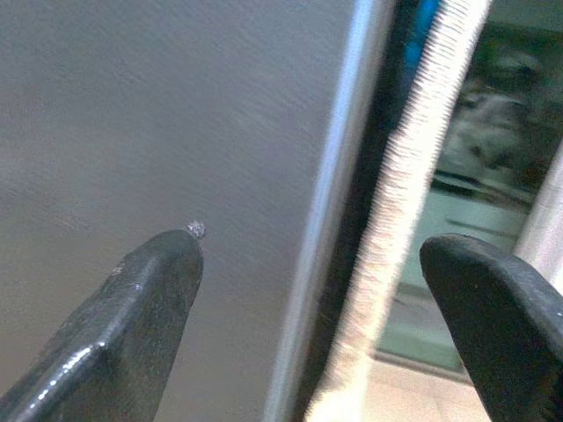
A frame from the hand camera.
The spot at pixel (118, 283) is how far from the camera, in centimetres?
7 centimetres
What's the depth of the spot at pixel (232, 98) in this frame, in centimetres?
12 centimetres
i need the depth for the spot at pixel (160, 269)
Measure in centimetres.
7 centimetres
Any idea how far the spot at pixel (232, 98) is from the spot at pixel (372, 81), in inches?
2 inches
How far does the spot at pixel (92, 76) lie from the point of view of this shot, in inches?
5 inches
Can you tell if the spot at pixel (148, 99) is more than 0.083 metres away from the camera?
yep
